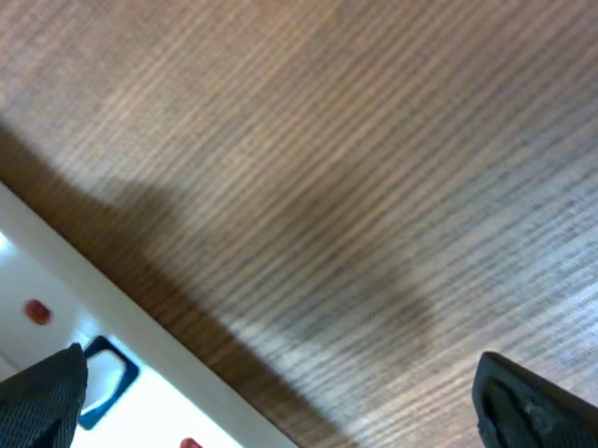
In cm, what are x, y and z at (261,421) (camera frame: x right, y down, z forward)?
(-1.1, 5.7, 11.7)

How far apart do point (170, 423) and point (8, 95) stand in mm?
102

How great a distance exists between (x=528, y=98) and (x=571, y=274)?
0.149ft

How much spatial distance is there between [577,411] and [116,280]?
0.11 m

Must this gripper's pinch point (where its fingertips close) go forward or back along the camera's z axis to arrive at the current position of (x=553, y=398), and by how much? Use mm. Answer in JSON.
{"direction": "back", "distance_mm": 23}

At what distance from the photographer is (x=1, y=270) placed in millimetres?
99

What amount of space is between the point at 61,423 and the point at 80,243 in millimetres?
53

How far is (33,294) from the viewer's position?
3.88 inches

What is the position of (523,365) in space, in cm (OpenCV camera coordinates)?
(6.0, 3.8, 11.0)

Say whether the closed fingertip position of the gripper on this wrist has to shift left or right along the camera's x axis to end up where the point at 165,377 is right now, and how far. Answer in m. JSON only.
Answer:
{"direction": "left", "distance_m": 0.029}

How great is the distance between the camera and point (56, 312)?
98 millimetres

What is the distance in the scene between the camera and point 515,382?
81 millimetres

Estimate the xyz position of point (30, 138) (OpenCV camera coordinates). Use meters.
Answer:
(-0.078, -0.025, 0.113)

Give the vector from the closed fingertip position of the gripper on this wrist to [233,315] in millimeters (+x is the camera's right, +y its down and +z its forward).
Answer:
(-14, -8, 22)

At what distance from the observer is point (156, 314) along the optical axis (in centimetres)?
11.9

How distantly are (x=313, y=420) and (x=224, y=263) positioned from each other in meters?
0.05

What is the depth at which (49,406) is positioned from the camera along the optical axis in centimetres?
7.8

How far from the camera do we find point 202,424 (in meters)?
0.10

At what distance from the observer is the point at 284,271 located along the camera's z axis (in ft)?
0.37

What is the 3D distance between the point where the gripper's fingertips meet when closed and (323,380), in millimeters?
27

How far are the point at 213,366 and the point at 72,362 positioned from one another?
0.04 metres

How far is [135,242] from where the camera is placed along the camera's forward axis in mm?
116
